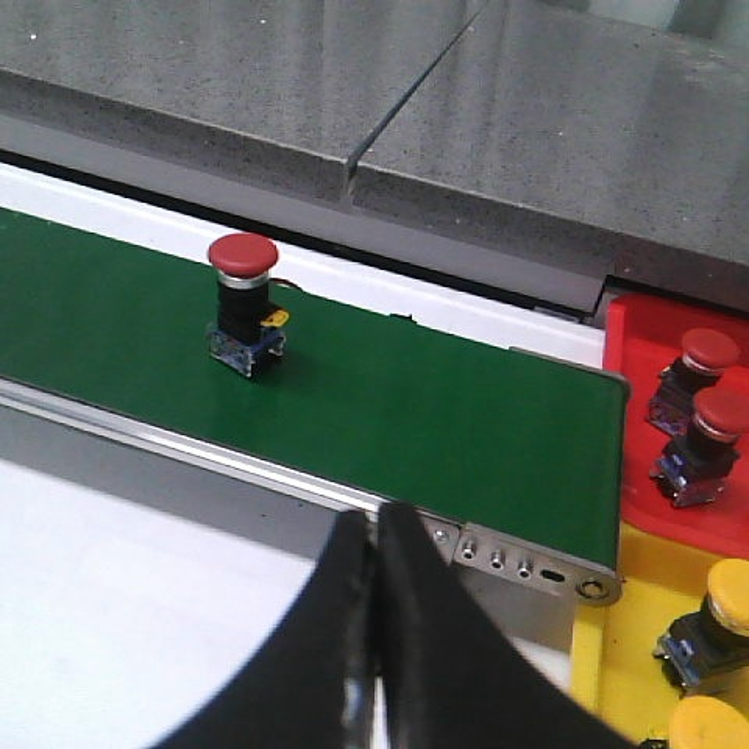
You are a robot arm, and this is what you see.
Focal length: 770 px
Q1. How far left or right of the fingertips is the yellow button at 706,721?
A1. Right 13.1 cm.

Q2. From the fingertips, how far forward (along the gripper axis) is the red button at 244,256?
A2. 30.7 cm.

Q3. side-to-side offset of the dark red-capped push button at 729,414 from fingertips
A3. Right 20.8 cm.

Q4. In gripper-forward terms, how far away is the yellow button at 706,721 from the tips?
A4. 14.4 cm.

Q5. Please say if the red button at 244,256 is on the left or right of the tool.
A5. Left.

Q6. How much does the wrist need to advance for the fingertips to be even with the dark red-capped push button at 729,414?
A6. 32.1 cm.

